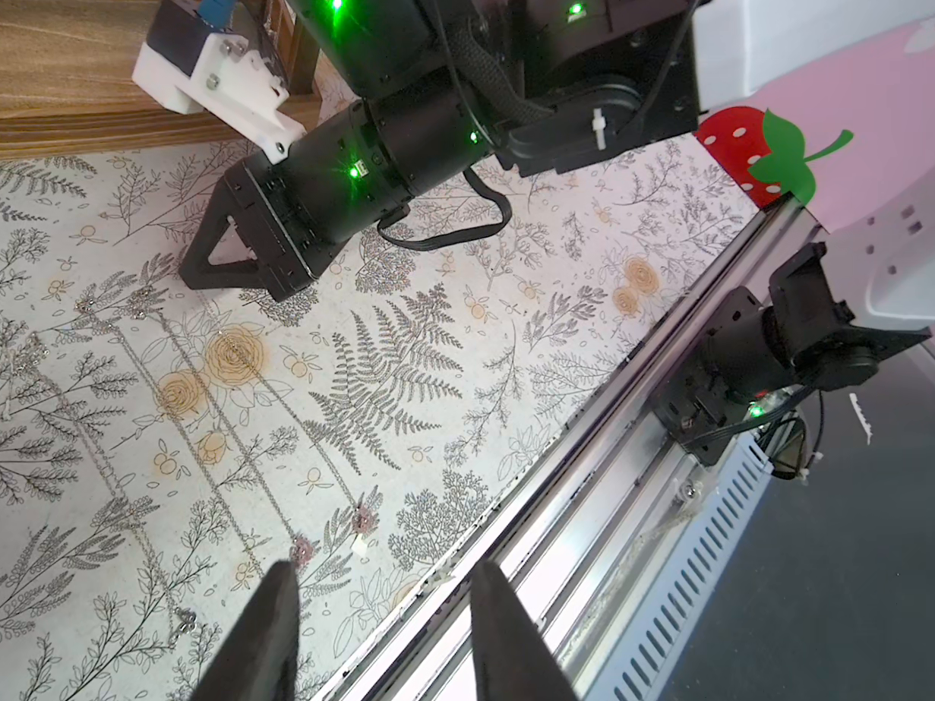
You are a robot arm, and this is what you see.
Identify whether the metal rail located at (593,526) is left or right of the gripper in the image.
right
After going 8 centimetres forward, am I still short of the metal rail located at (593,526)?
yes
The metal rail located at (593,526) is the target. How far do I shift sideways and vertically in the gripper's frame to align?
14.3 centimetres right, 22.4 centimetres down
